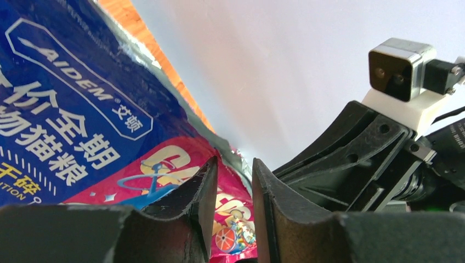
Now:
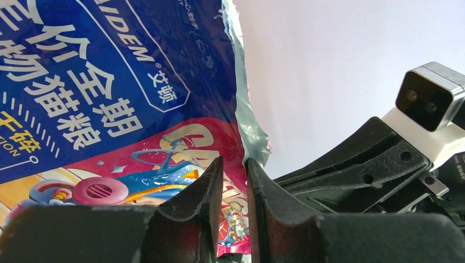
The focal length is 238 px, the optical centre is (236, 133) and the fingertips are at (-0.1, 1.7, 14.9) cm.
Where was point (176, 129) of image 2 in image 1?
[152, 153]
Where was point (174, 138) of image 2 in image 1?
[154, 163]
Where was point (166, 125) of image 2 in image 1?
[141, 151]
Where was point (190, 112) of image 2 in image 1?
[159, 135]
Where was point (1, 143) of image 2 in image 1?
[8, 190]
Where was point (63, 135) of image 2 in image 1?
[56, 174]
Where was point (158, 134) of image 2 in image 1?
[137, 160]
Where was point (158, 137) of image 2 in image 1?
[138, 163]
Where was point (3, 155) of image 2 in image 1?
[12, 200]
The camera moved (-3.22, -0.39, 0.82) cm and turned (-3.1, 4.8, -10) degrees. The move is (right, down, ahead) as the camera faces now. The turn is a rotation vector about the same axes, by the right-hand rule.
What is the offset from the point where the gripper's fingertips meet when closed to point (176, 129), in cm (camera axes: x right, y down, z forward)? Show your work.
Match in image 1: (152, 153)
Lens distortion: small
Without the rotation = (152, 153) rotated by (3.1, -4.8, 10) degrees = (128, 123)
Shift in x = 128 - 176 = -48 px
Pixels from centre = 128 - 236 = -108 px
Depth = (focal length * move right - pixels from centre * move ahead) / shift = (238 * (-3.22) - (-108) * 0.82) / (-48) = (-766.36 - (-88.56)) / (-48) = -677.8 / (-48) = 14.1 cm
Right of the camera = (x - centre x) * depth / focal length = (176 - 236) * 14.1 / 238 = -3.6 cm
Down from the camera = (y - centre y) * depth / focal length = (129 - 133) * 14.1 / 238 = -0.2 cm
From the fingertips = (right, down, depth) - fingertips = (-3.6, -0.2, 14.1) - (-0.1, 1.7, 14.9) = (-3.5, -1.9, -0.8) cm
Between the fingers? no
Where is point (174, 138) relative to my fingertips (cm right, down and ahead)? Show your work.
Match in image 1: (154, 163)
Lens distortion: small
Without the rotation = (154, 163) rotated by (3.1, -4.8, 10) degrees = (128, 134)
Shift in x = 128 - 174 = -46 px
Pixels from centre = 128 - 236 = -108 px
Depth = (focal length * move right - pixels from centre * move ahead) / shift = (238 * (-3.22) - (-108) * 0.82) / (-46) = (-766.36 - (-88.56)) / (-46) = -677.8 / (-46) = 14.7 cm
Right of the camera = (x - centre x) * depth / focal length = (174 - 236) * 14.7 / 238 = -3.8 cm
Down from the camera = (y - centre y) * depth / focal length = (138 - 133) * 14.7 / 238 = 0.3 cm
From the fingertips = (right, down, depth) - fingertips = (-3.8, 0.3, 14.7) - (-0.1, 1.7, 14.9) = (-3.7, -1.4, -0.2) cm
Between the fingers? maybe
